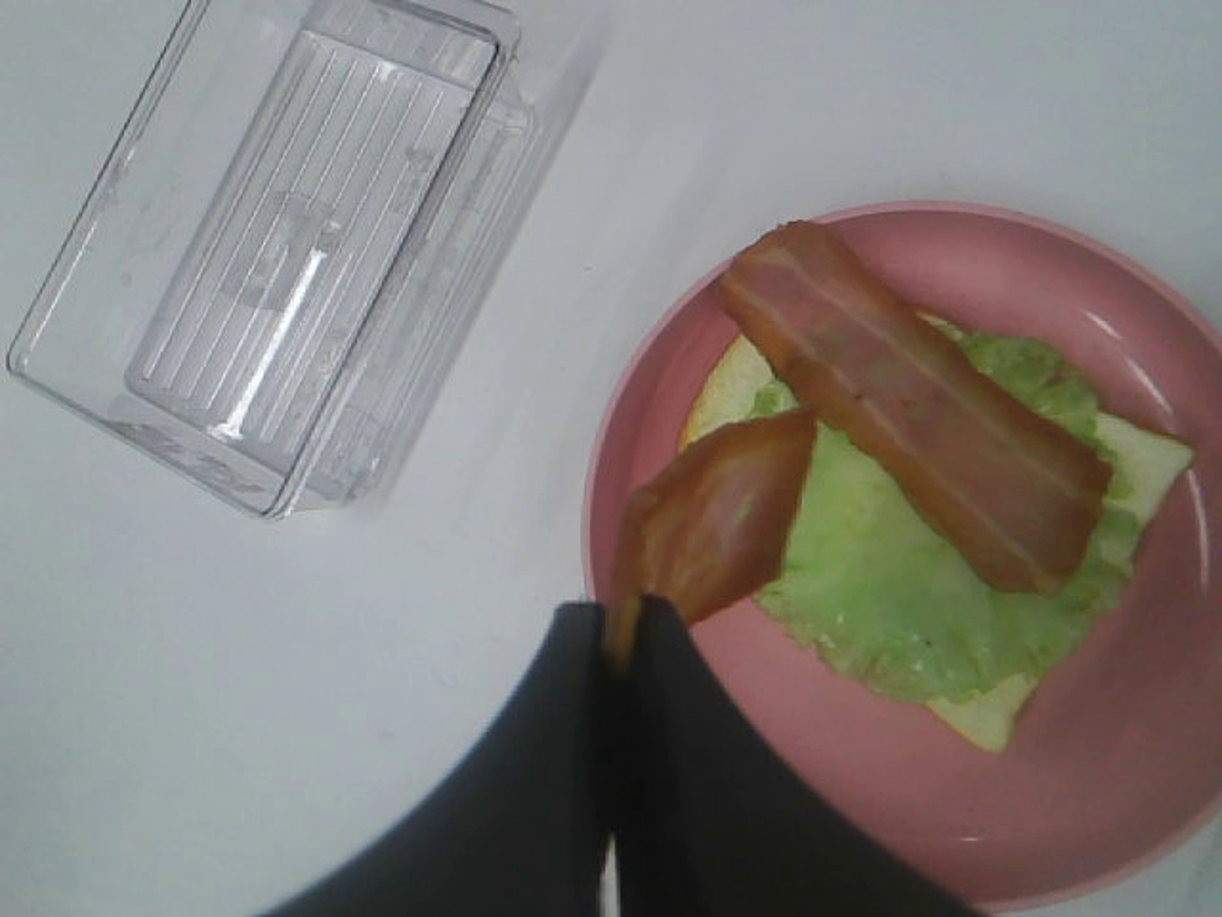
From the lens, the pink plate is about 28.1 cm away.
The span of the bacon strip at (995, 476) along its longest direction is 13.3 cm.
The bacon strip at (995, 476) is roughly 4.1 cm across.
